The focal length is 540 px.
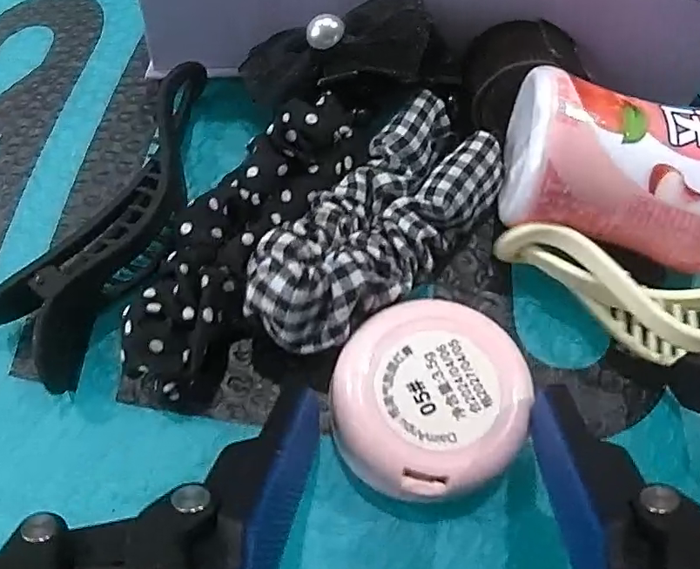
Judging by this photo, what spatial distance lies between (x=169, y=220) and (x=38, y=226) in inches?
2.24

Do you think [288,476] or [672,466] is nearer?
[288,476]

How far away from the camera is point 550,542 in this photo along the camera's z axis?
0.411 feet

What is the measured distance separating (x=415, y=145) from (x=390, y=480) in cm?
9.2

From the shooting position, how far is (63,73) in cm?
19.3

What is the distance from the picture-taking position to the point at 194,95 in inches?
7.00

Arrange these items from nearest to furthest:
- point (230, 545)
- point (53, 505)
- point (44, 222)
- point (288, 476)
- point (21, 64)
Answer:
point (230, 545) → point (288, 476) → point (53, 505) → point (44, 222) → point (21, 64)

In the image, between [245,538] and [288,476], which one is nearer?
[245,538]

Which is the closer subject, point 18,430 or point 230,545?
point 230,545

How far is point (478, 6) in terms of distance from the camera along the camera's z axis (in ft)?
0.501

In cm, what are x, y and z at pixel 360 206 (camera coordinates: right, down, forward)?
(0.2, -2.1, 14.2)

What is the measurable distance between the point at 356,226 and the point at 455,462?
0.064 metres

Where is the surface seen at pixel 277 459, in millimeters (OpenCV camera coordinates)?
(-14, 31, 92)

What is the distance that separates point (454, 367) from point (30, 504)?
12.4cm

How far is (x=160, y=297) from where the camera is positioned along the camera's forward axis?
135mm

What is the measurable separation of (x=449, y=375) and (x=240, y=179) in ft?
0.256

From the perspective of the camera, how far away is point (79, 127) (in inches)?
7.10

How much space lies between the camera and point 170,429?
13.5 cm

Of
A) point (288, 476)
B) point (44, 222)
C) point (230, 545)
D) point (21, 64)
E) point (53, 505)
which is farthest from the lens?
point (21, 64)

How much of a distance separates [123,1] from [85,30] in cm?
2.4

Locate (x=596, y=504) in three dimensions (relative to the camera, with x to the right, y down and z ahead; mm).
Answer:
(37, 35, 72)

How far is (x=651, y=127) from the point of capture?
126 mm

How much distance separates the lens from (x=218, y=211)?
0.474 ft
